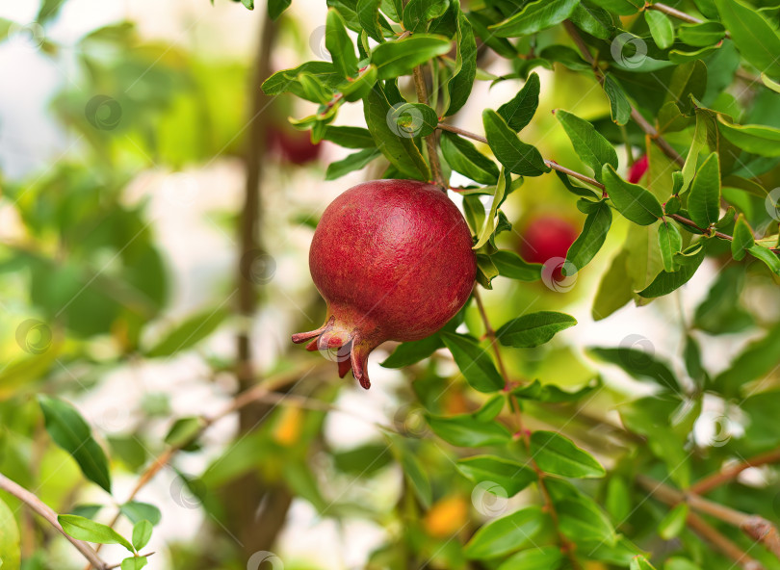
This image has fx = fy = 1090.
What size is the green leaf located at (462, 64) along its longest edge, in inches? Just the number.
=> 2.0
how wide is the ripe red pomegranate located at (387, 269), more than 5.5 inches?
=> No
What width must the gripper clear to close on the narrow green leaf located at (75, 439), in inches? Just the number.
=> 0.8
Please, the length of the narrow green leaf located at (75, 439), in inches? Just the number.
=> 2.7
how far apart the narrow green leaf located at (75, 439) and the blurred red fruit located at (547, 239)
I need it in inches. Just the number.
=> 20.2
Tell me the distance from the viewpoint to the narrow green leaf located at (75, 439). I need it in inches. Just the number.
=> 24.3
